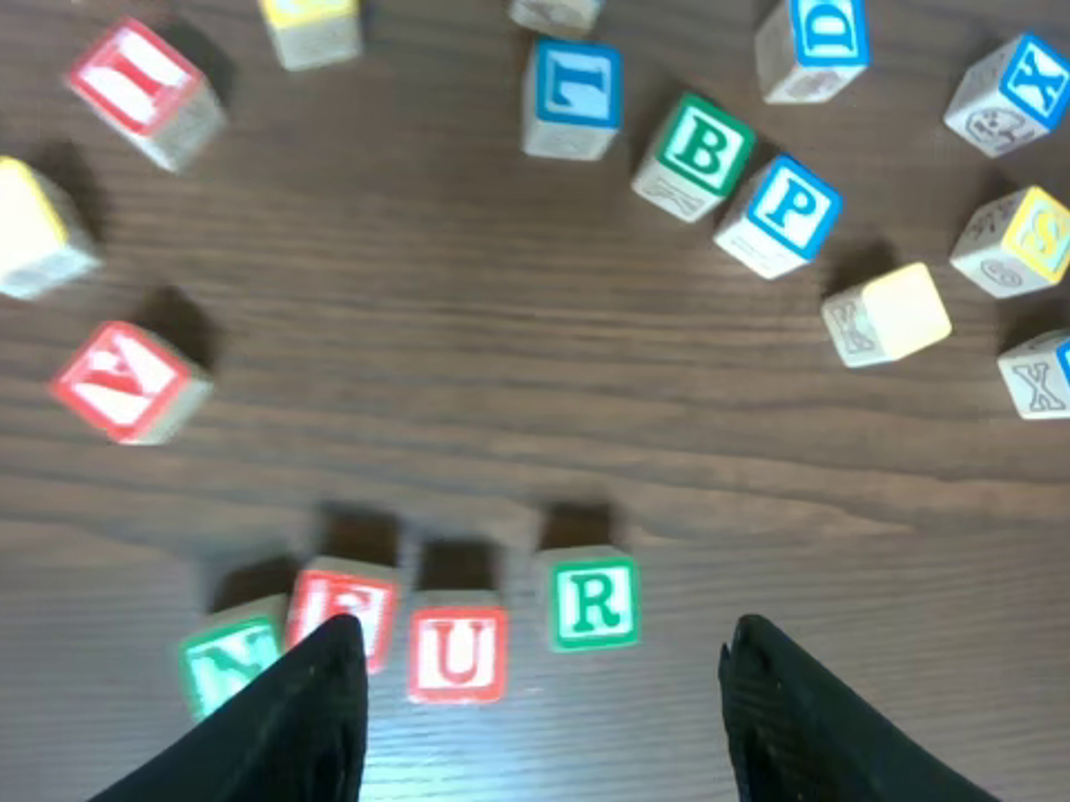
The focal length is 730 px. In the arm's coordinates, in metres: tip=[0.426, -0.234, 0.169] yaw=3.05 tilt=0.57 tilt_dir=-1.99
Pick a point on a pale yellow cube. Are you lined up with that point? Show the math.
Pale yellow cube: at (883, 319)
Spot straight below the gripper: (441, 531)
Offset right in the picture ~ 0.159 m
Offset up in the picture ~ 0.079 m
Picture right, in the arm's axes = (cos(yaw), sin(yaw)) = (cos(3.05), sin(3.05)) = (-0.996, 0.091)
Picture up, in the arm's axes = (-sin(yaw), cos(yaw)) = (-0.091, -0.996)
Move = offset right * picture right + offset up * picture up = 0.159 * (-0.996, 0.091) + 0.079 * (-0.091, -0.996) = (-0.166, -0.064) m
Goal = tip + move = (0.426, -0.234) + (-0.166, -0.064) = (0.260, -0.298) m
Distance to move = sqrt((-0.166)**2 + (-0.064)**2) = 0.178 m
Lined up (within 0.02 m)? 0.178 >= 0.02, so no
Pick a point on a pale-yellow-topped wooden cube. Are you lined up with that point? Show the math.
Pale-yellow-topped wooden cube: at (3, 219)
Spot straight below the gripper: (441, 531)
Offset right in the picture ~ -0.137 m
Offset up in the picture ~ 0.099 m
Picture right, in the arm's axes = (cos(yaw), sin(yaw)) = (cos(3.05), sin(3.05)) = (-0.996, 0.091)
Picture up, in the arm's axes = (-sin(yaw), cos(yaw)) = (-0.091, -0.996)
Move = offset right * picture right + offset up * picture up = -0.137 * (-0.996, 0.091) + 0.099 * (-0.091, -0.996) = (0.127, -0.111) m
Goal = tip + move = (0.426, -0.234) + (0.127, -0.111) = (0.553, -0.345) m
Distance to move = sqrt(0.127**2 + (-0.111)**2) = 0.169 m
Lined up (within 0.02 m)? 0.169 >= 0.02, so no
